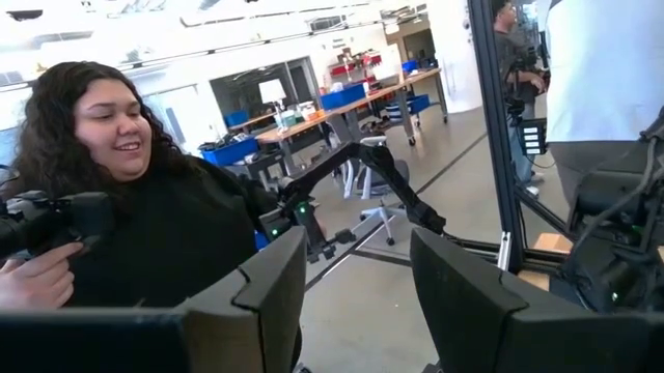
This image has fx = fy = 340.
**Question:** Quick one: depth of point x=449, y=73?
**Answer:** About 5.33 metres

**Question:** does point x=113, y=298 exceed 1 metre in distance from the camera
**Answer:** No

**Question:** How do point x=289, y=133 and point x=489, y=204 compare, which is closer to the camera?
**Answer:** Point x=489, y=204

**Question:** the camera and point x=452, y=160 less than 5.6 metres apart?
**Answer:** Yes

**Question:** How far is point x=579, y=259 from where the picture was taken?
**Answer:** About 0.35 metres

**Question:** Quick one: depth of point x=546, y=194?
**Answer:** About 2.63 metres

